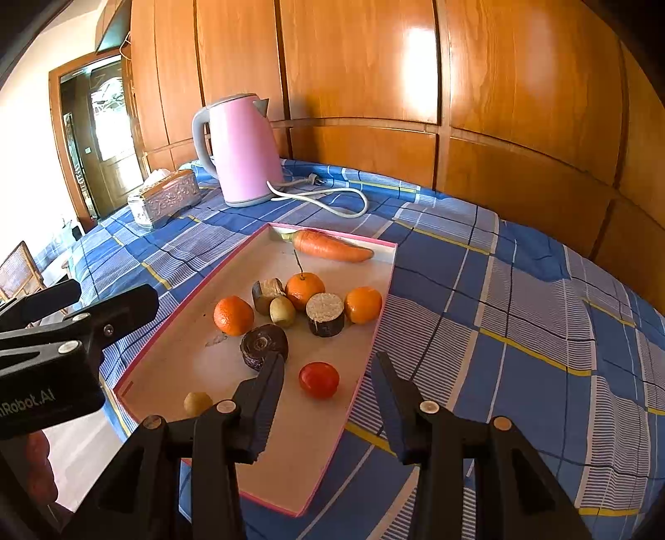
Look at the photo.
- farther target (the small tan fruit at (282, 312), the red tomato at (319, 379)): The small tan fruit
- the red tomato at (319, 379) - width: 3.1 centimetres
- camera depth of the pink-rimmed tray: 22.0 centimetres
